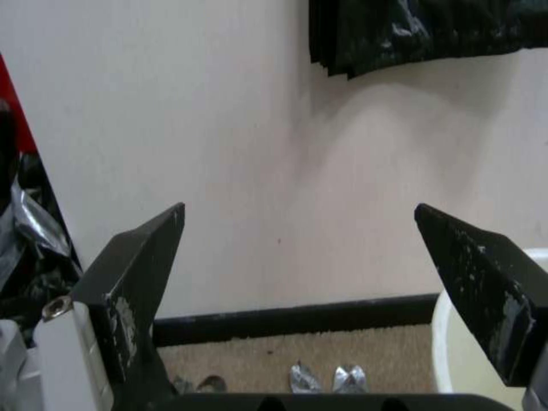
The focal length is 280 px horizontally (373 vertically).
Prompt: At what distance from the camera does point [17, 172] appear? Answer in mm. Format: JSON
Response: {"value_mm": 449}

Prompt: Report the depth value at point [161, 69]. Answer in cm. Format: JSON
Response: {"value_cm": 38.7}

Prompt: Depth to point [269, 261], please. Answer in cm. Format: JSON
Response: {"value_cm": 50.8}

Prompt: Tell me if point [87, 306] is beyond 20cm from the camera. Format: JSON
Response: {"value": false}

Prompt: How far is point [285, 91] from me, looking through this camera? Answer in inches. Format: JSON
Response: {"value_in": 15.7}

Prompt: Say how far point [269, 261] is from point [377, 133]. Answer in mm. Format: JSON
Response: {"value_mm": 243}

